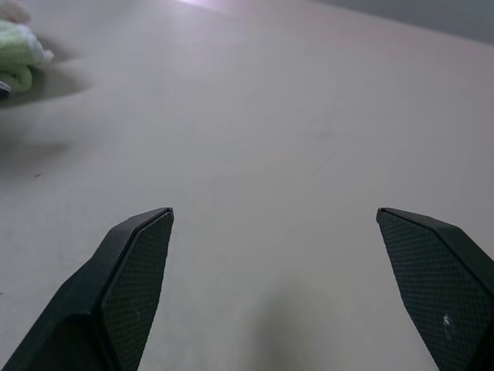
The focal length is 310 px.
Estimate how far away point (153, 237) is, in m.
0.083
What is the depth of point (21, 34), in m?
0.247
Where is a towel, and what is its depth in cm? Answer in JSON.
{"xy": [21, 50], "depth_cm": 24.6}
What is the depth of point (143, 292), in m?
0.074
